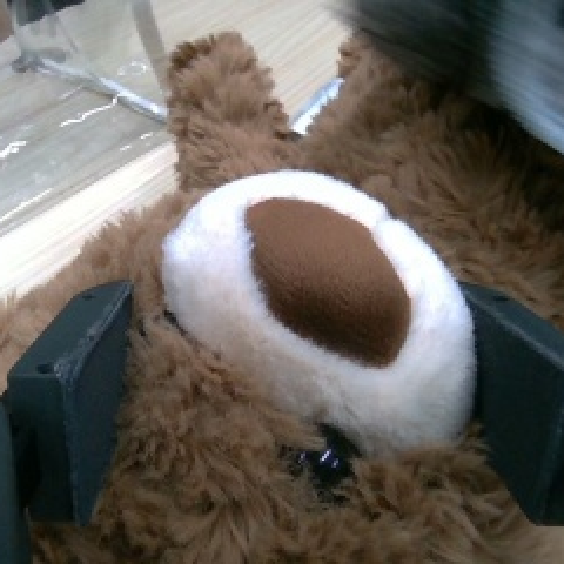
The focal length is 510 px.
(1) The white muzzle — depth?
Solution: The depth is 0.086 metres.
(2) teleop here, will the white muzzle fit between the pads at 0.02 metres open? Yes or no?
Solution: No.
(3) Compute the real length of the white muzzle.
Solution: It's 0.064 metres long.
